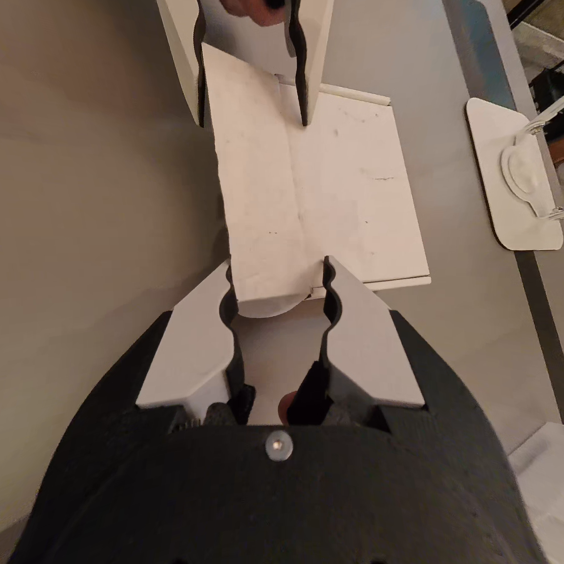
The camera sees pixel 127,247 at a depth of 16.3 cm.
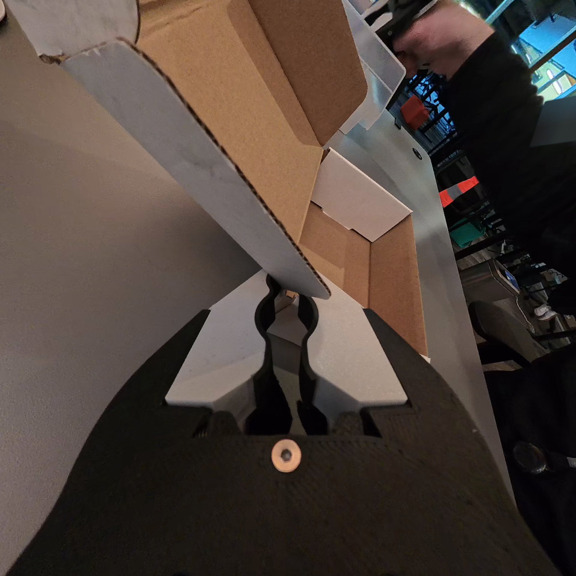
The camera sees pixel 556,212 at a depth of 35.3 cm.
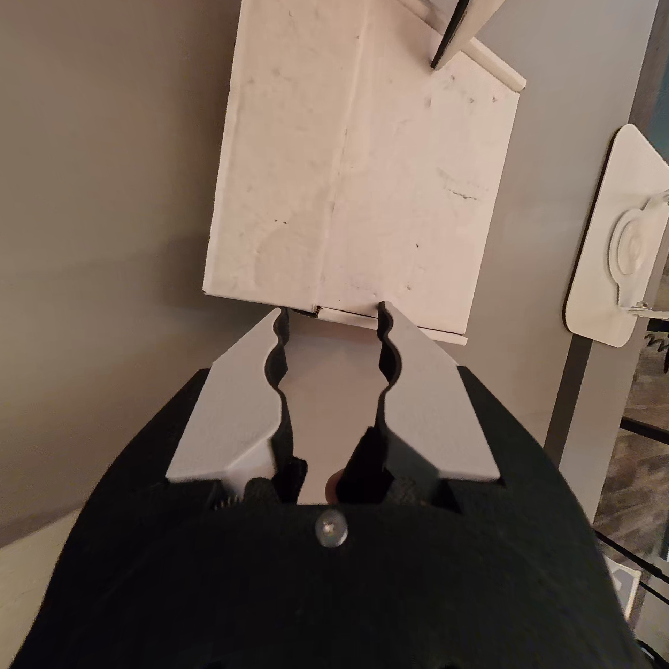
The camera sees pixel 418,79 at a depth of 13.9 cm.
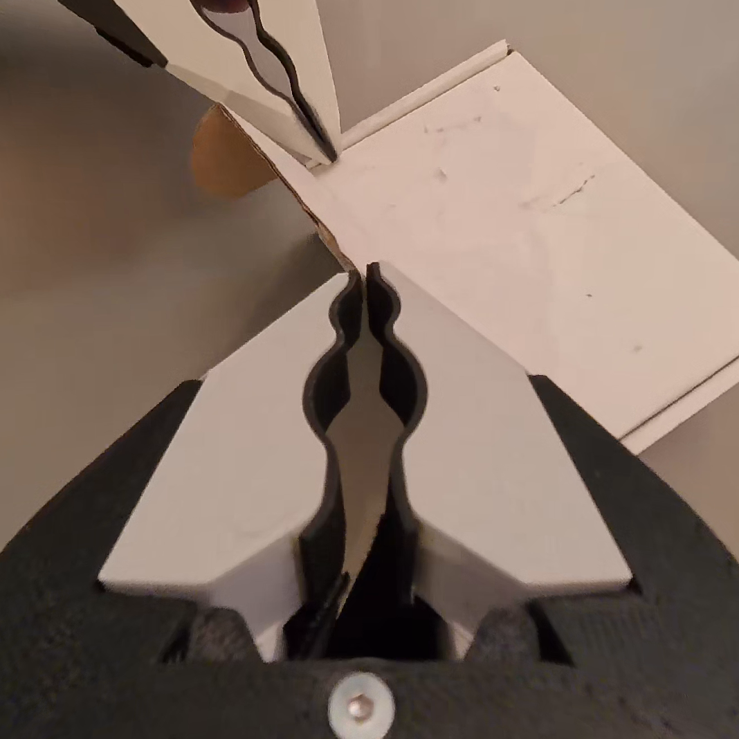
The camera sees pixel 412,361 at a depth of 9.9 cm.
